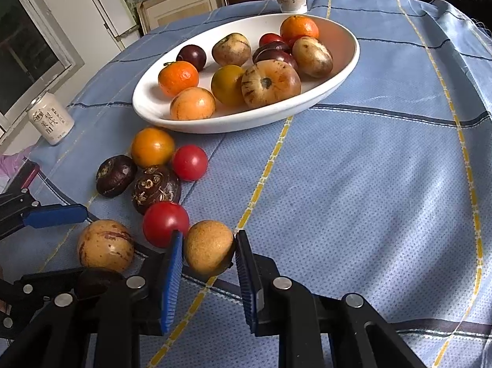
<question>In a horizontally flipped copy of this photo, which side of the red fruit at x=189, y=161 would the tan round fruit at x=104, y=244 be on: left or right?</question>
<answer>Right.</answer>
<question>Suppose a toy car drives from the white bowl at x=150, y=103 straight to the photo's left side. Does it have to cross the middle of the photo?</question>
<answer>No.</answer>
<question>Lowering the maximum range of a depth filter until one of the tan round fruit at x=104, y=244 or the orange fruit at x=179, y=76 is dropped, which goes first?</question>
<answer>The orange fruit.</answer>
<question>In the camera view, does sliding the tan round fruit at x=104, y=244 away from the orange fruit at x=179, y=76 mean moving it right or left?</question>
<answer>Left.</answer>
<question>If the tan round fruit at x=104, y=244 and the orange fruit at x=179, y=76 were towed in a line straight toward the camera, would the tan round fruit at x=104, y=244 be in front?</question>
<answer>Yes.</answer>
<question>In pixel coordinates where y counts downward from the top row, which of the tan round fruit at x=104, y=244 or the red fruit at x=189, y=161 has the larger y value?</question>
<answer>The tan round fruit.</answer>
